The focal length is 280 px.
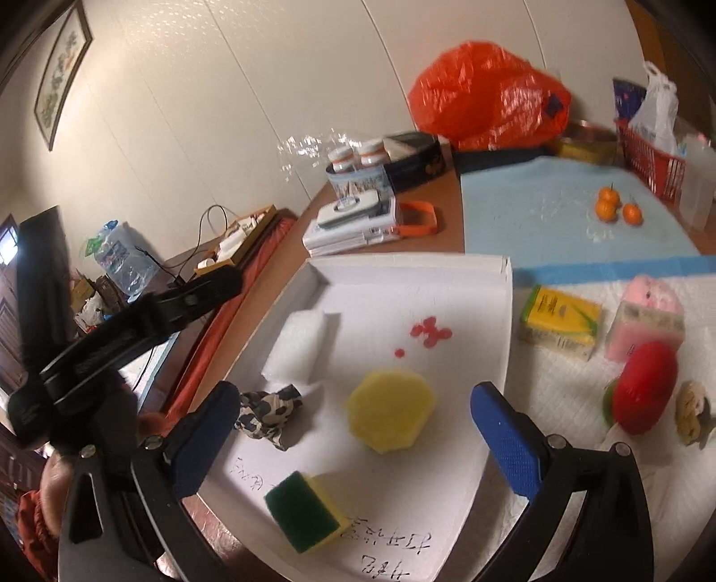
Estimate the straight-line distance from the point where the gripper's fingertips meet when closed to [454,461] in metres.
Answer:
0.114

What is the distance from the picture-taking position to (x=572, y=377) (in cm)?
17.0

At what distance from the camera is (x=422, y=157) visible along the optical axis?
1.482 ft

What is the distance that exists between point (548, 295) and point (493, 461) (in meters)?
0.148

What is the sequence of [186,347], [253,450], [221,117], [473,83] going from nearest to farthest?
[253,450]
[473,83]
[186,347]
[221,117]

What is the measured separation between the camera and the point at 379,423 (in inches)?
7.35

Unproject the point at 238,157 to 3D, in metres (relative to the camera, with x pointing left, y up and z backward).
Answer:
(0.391, 0.481, -0.767)

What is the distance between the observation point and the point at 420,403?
188 millimetres

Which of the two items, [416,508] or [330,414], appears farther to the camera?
[330,414]

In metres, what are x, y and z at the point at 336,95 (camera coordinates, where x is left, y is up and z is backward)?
(0.050, 0.543, -0.573)

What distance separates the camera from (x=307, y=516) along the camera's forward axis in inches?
5.88

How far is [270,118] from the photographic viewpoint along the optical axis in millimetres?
650

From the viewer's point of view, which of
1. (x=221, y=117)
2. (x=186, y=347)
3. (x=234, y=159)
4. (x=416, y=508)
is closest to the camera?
(x=416, y=508)

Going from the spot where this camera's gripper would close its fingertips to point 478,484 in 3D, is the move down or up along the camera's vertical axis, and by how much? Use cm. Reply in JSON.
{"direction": "down", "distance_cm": 6.9}

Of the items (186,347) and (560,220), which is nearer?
(560,220)

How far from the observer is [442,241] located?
34.8 centimetres

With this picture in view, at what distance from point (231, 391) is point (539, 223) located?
0.387 meters

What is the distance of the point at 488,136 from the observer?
38.6cm

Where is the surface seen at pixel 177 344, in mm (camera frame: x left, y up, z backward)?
(437, -102, -569)

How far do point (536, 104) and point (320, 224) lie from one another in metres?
0.416

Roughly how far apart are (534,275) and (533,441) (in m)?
0.245

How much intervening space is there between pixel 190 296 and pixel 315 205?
1.745ft

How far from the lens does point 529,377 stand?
0.189m

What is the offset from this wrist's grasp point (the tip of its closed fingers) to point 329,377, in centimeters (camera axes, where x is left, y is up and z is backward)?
(2.8, -3.7, -13.6)

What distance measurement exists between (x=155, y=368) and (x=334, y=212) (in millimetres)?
569

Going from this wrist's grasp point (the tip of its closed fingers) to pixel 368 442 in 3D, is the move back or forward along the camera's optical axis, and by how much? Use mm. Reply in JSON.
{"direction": "forward", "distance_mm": 54}
